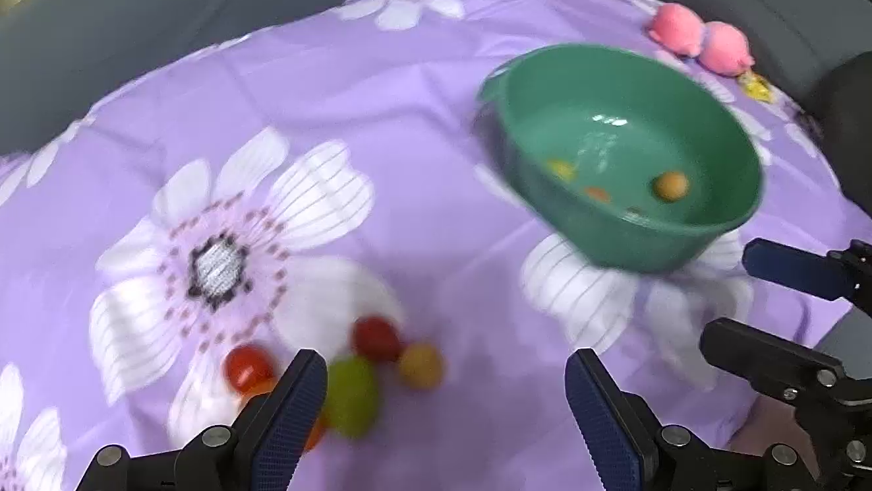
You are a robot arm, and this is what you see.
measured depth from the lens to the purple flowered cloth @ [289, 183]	26.2 cm
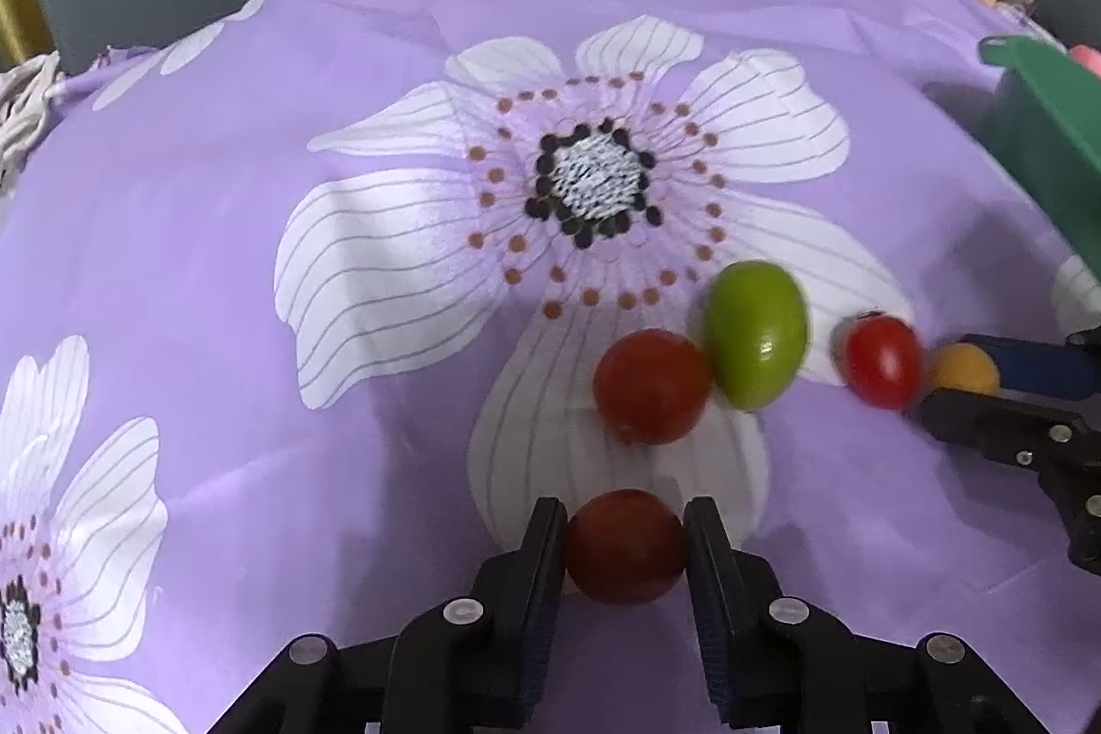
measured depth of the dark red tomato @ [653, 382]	13.4 cm
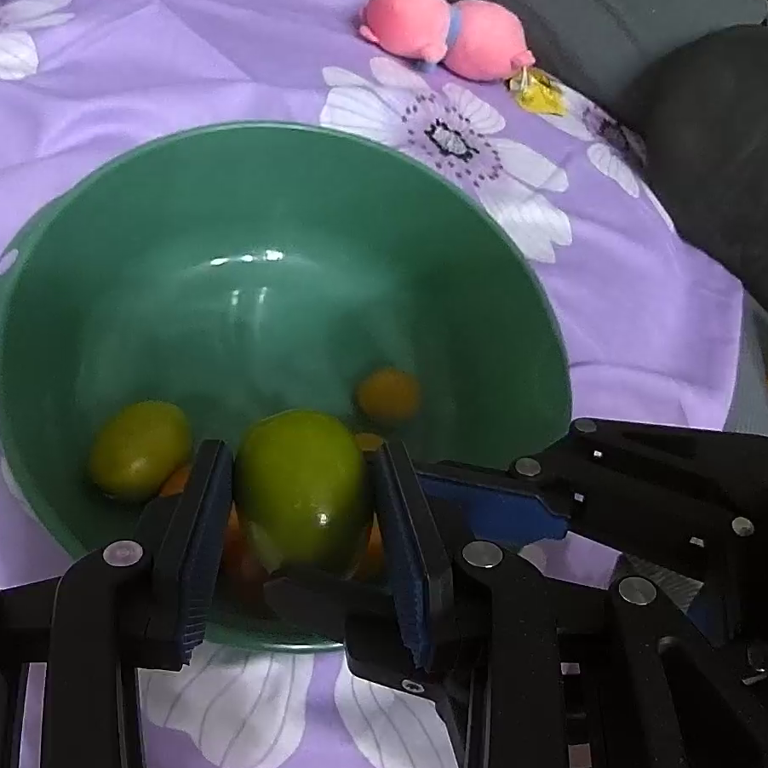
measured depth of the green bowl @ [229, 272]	25.3 cm
